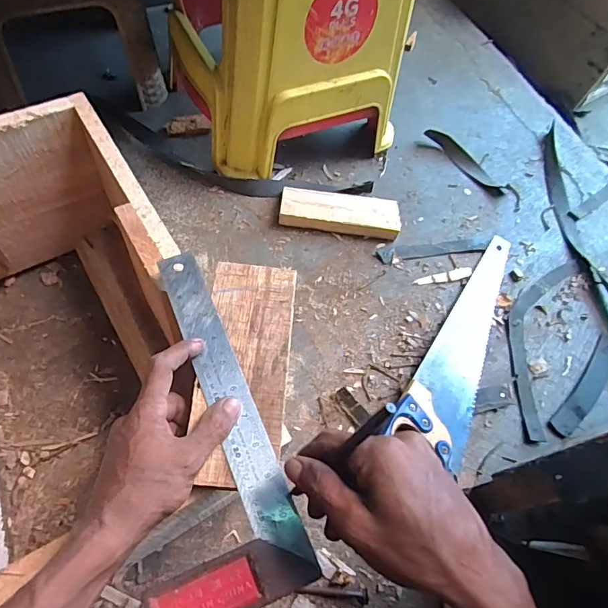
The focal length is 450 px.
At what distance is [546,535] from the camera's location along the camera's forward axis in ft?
1.97

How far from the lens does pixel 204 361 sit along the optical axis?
0.39 meters

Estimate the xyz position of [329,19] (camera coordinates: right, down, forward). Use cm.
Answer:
(3.5, -39.5, 65.1)

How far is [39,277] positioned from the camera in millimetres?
694

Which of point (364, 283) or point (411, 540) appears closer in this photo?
point (411, 540)

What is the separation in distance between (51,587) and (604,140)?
1391 mm

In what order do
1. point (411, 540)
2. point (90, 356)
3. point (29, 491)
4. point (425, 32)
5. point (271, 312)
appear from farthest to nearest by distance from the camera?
1. point (425, 32)
2. point (90, 356)
3. point (29, 491)
4. point (271, 312)
5. point (411, 540)

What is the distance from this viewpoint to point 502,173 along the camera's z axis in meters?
0.91

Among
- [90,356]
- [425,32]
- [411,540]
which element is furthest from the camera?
[425,32]

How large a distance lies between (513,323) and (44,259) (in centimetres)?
75.0

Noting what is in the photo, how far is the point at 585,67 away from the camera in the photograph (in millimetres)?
1142

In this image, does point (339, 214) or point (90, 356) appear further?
point (339, 214)

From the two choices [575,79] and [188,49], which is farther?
[575,79]

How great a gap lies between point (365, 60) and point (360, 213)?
9.13 inches

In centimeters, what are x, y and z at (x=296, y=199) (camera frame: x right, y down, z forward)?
(-1.3, -17.7, 78.0)

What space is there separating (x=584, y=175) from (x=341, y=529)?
36.15 inches

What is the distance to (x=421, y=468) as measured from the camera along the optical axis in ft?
0.88

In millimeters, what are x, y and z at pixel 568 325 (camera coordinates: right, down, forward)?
(427, 37, 755)

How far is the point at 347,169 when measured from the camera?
0.87 m

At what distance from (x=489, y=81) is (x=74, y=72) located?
0.88m

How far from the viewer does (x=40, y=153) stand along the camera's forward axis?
1.831 ft

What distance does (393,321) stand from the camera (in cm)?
72.9

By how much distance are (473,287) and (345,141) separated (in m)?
0.38
